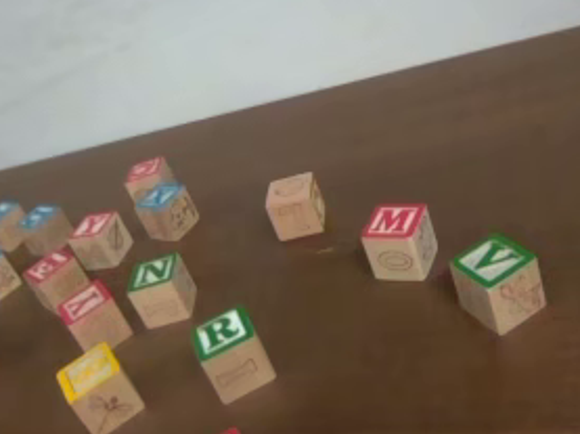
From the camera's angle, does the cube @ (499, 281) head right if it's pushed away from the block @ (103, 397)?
Yes.
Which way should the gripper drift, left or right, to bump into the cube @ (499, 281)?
Right.
